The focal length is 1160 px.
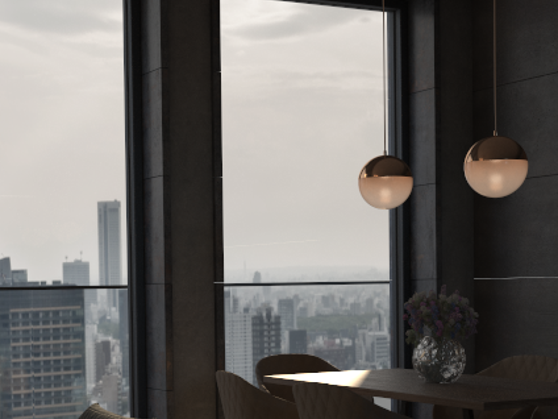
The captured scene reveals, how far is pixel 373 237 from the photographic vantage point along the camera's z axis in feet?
24.9

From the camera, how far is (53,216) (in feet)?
21.1

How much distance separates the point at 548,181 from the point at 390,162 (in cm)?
225

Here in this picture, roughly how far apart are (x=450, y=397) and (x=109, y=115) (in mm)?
3123

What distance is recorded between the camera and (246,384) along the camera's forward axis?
459 centimetres

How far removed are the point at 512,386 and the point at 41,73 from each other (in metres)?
3.22

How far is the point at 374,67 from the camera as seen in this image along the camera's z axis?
7679mm

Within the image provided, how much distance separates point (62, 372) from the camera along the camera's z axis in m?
6.40

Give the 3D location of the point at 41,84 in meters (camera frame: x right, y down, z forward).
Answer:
(-1.32, -0.69, 6.46)

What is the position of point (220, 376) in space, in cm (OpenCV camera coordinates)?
(-24, 69, 480)

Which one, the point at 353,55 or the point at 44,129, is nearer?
the point at 44,129

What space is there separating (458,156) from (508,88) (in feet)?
1.69

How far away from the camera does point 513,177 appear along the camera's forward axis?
4586 mm

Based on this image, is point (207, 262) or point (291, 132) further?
point (291, 132)

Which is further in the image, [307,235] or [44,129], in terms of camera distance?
[307,235]

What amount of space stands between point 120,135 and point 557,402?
3.29m

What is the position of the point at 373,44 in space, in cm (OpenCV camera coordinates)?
(59, -104, 768)

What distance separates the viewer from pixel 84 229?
257 inches

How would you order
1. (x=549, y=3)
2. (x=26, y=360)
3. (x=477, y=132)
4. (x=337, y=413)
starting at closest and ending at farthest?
(x=337, y=413)
(x=26, y=360)
(x=549, y=3)
(x=477, y=132)

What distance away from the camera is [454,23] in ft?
25.2

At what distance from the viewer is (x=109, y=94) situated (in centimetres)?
668

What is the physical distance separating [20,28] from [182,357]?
2036mm

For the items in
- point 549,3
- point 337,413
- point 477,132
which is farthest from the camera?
point 477,132
